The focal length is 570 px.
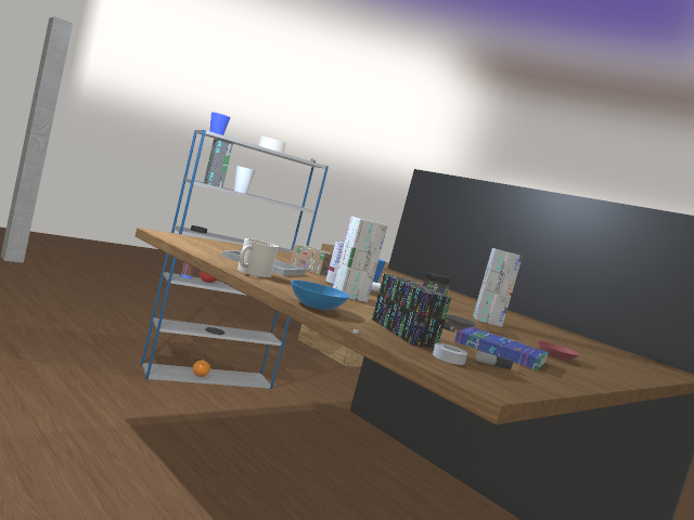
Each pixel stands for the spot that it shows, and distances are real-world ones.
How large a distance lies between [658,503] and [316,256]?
1.242m

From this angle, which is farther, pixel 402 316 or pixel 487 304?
pixel 487 304

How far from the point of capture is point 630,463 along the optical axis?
1740 mm

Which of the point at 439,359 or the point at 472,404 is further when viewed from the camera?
the point at 439,359

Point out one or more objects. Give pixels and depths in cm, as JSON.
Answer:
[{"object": "battery", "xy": [493, 360], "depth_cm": 105.0}, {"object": "box", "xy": [311, 259], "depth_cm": 171.7}]

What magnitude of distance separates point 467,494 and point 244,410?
0.911 m

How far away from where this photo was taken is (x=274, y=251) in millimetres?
1399

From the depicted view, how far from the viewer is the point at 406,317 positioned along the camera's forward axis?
3.554 feet

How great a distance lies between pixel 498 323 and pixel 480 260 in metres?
0.634

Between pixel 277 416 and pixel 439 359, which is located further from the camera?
pixel 277 416

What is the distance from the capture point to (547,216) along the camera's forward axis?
202.6cm

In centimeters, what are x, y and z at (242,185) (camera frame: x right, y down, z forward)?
(-44.0, -31.2, 239.6)

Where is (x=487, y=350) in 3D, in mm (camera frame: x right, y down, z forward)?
(287, 185, 1164)

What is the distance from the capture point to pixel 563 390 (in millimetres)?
1002

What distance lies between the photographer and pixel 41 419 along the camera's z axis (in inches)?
70.79

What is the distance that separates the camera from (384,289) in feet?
3.862

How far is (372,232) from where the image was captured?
1386mm

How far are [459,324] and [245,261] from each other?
21.19 inches
